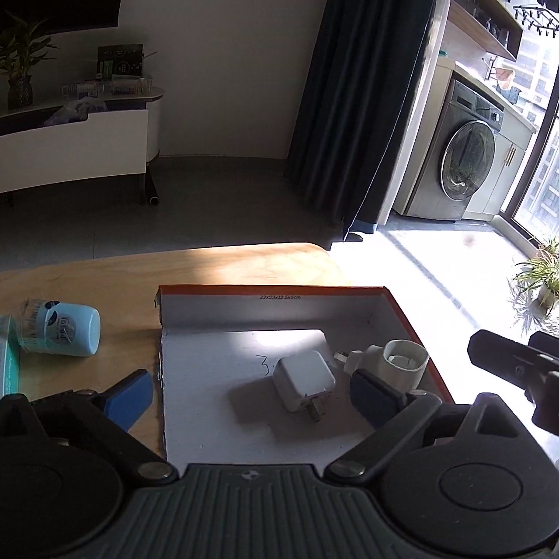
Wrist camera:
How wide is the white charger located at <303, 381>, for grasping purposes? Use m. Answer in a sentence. The estimated width of the white charger located at <303, 381> is 0.045 meters.
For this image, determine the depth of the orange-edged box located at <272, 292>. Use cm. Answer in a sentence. From where the picture was taken, the orange-edged box located at <272, 292> is about 29.5 centimeters away.
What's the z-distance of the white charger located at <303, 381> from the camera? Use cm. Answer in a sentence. Measured from the camera, the white charger located at <303, 381> is 24.2 centimeters away.
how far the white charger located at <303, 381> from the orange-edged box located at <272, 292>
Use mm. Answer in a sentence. Taking depth into account, the white charger located at <303, 381> and the orange-edged box located at <272, 292> are 89 millimeters apart.
